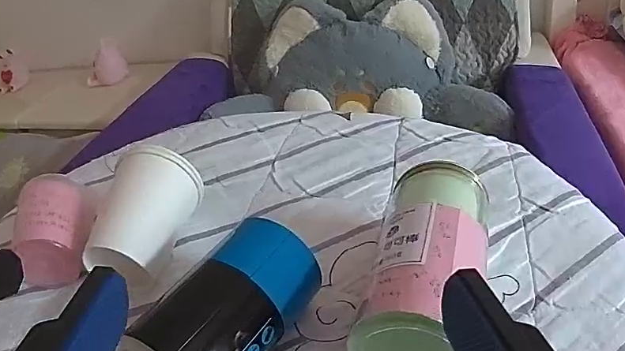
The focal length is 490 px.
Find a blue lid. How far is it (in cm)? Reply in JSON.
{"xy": [262, 250], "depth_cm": 26.3}
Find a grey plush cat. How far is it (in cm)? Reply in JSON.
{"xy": [390, 61], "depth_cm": 92.2}
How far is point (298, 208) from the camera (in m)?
0.39
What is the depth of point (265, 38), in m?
1.10
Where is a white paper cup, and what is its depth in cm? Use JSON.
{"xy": [157, 190], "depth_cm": 33.6}
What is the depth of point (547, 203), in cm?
34.3
